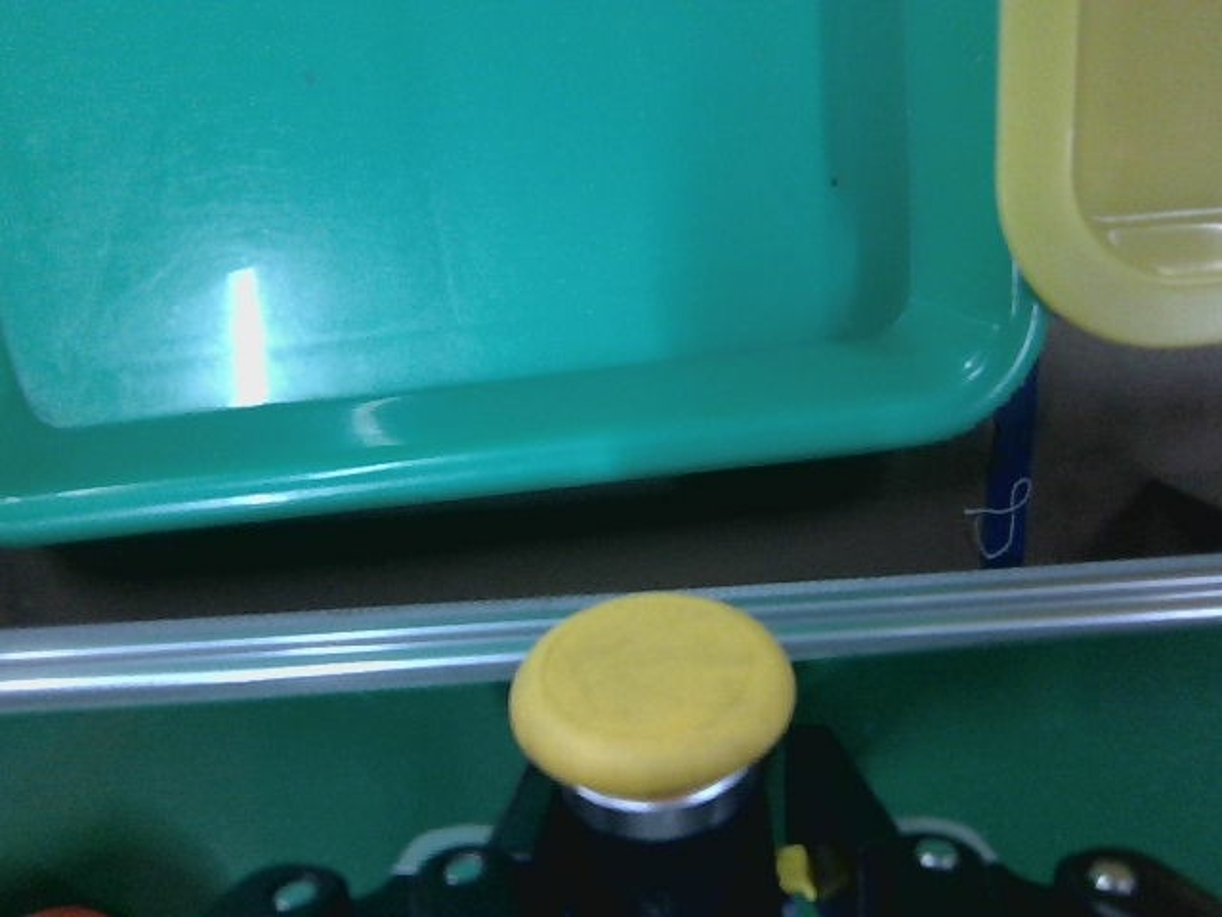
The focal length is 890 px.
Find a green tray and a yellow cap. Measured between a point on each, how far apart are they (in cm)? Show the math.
Green tray: at (379, 253), depth ≈ 20.4 cm
Yellow cap: at (659, 692), depth ≈ 13.4 cm
Offset in the image plane ≈ 10.2 cm
Depth offset = 20.4 − 13.4 = 7.0 cm
Distance = √(offset in the image plane² + depth offset²) = √(10.2² + 7.0²) = 12.4 cm
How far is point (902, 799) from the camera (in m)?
0.167
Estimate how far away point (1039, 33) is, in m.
0.165
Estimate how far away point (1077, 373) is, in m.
0.212
